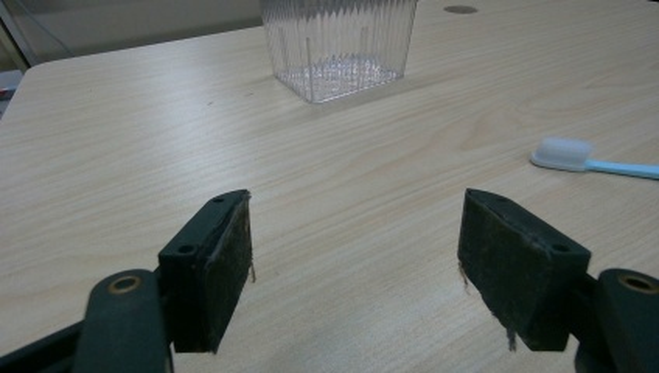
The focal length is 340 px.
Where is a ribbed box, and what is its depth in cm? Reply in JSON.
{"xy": [338, 39], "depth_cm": 24.5}
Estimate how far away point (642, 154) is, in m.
0.211
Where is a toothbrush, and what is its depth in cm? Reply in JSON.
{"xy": [561, 153], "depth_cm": 20.1}
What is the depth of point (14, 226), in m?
0.172
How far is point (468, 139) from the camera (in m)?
0.227
